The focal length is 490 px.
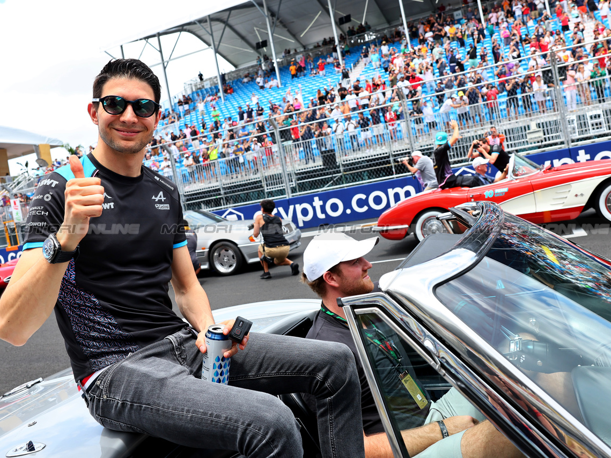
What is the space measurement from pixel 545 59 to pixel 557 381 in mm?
11976

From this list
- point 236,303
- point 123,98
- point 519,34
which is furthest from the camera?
point 519,34

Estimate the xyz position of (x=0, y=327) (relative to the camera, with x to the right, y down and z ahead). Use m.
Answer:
(-0.97, 0.31, 1.55)

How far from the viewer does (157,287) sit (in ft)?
6.09

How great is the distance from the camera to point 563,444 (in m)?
1.01

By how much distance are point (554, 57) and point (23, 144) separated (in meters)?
35.0

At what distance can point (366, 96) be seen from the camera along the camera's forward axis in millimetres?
13847

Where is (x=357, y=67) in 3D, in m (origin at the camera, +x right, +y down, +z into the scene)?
(2.74, -8.48, 25.59)

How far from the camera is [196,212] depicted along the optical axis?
11.1 metres

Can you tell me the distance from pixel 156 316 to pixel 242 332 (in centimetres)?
37

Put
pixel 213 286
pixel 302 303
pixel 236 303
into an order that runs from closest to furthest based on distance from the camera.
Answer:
pixel 302 303 → pixel 236 303 → pixel 213 286

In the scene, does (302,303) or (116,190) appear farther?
(302,303)

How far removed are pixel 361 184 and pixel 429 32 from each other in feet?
45.0

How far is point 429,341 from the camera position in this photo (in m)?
1.22

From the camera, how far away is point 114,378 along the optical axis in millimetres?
1604

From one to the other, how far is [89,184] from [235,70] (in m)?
32.7

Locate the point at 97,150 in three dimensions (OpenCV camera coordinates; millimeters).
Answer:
(-796, -301, 1869)

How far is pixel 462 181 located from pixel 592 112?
450cm

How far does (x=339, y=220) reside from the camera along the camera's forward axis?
1316 cm

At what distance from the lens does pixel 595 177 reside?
7.33 meters

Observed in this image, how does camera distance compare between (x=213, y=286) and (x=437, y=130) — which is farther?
(x=437, y=130)

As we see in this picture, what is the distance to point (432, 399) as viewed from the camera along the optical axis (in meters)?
1.47
